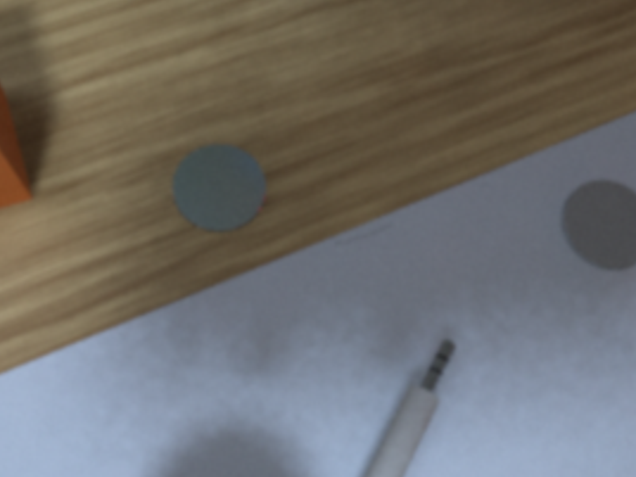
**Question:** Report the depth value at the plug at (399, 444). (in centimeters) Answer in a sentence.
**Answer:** The distance from the camera to the plug at (399, 444) is 15.9 cm.

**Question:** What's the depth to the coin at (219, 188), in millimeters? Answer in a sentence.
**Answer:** Relative to the camera, the coin at (219, 188) sits at a depth of 180 mm.

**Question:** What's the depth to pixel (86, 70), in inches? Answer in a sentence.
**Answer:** Pixel (86, 70) sits 7.4 in from the camera.

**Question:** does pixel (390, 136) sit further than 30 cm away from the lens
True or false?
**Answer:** False.

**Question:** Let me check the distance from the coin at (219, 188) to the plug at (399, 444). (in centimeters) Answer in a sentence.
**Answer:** The vector from the coin at (219, 188) to the plug at (399, 444) has a length of 7.5 cm.

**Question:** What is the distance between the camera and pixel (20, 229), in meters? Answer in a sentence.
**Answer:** In camera coordinates, pixel (20, 229) has a depth of 0.172 m.

